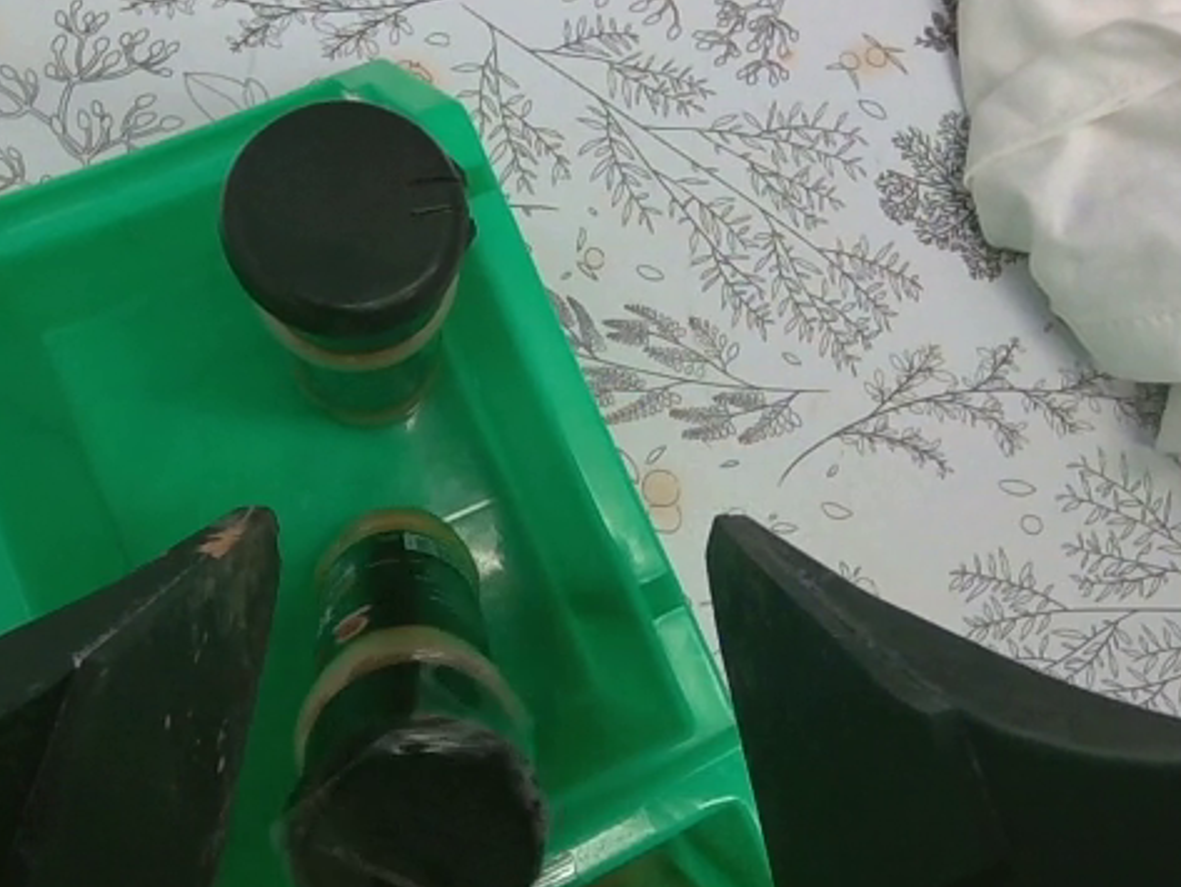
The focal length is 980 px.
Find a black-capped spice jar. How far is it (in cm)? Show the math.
Pixel: (345, 216)
Edge pixels: (223, 224), (456, 289)
Size in pixels = √((456 - 223)² + (289 - 224)²) = 242 px
Actual size ≈ 3.9 cm
Depth = focal length · actual size / size in pixels = 980 · 3.9 / 242 = 15.8 cm
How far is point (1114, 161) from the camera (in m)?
0.268
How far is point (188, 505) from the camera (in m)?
0.252
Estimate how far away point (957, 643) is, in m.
0.094
